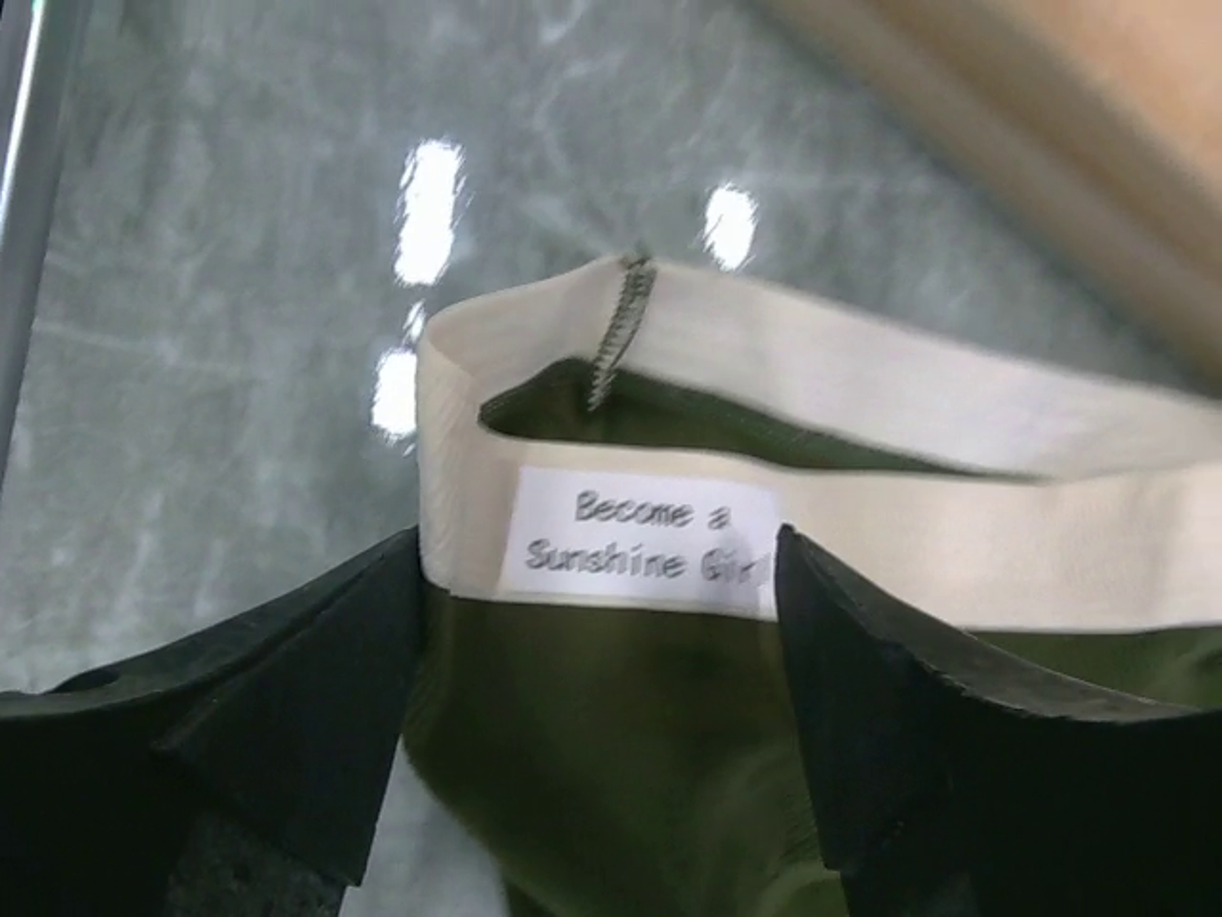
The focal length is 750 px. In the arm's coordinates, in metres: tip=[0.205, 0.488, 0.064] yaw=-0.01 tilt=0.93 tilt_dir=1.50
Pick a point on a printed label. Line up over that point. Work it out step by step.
Printed label: pixel (640, 537)
Spot straight below the gripper: (598, 547)
Offset right in the image: about 0.009 m
Offset up in the image: about 0.002 m
Image right, in the arm's axes = (cos(yaw), sin(yaw)) = (cos(-0.01), sin(-0.01)) = (1.000, -0.010)
Image up, in the arm's axes = (-sin(yaw), cos(yaw)) = (0.010, 1.000)
Move = offset right * image right + offset up * image up = 0.009 * (1.000, -0.010) + 0.002 * (0.010, 1.000) = (0.009, 0.002) m
New position = tip + move = (0.205, 0.488) + (0.009, 0.002) = (0.214, 0.490) m
Length of the move = sqrt(0.009^2 + 0.002^2) = 0.009 m
Lined up before the move (within 0.02 m)? 0.009 < 0.02, so yes
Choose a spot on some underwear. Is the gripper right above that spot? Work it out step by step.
Underwear: pixel (575, 784)
Spot straight below the gripper: (598, 547)
Offset right in the image: about -0.004 m
Offset up in the image: about -0.056 m
Image right, in the arm's axes = (cos(yaw), sin(yaw)) = (cos(-0.01), sin(-0.01)) = (1.000, -0.010)
Image up, in the arm's axes = (-sin(yaw), cos(yaw)) = (0.010, 1.000)
Move = offset right * image right + offset up * image up = -0.004 * (1.000, -0.010) + (-0.056) * (0.010, 1.000) = (-0.005, -0.056) m
New position = tip + move = (0.205, 0.488) + (-0.005, -0.056) = (0.200, 0.432) m
Length of the move = sqrt((-0.005)^2 + (-0.056)^2) = 0.056 m
Lined up (within 0.02 m)? 0.056 >= 0.02, so no
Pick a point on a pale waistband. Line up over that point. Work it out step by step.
Pale waistband: pixel (917, 409)
Spot straight below the gripper: (598, 547)
Offset right in the image: about 0.082 m
Offset up in the image: about 0.033 m
Image right, in the arm's axes = (cos(yaw), sin(yaw)) = (cos(-0.01), sin(-0.01)) = (1.000, -0.010)
Image up, in the arm's axes = (-sin(yaw), cos(yaw)) = (0.010, 1.000)
Move = offset right * image right + offset up * image up = 0.082 * (1.000, -0.010) + 0.033 * (0.010, 1.000) = (0.082, 0.032) m
New position = tip + move = (0.205, 0.488) + (0.082, 0.032) = (0.287, 0.520) m
Length of the move = sqrt(0.082^2 + 0.032^2) = 0.088 m
Lined up before the move (within 0.02 m)? 0.088 >= 0.02, so no
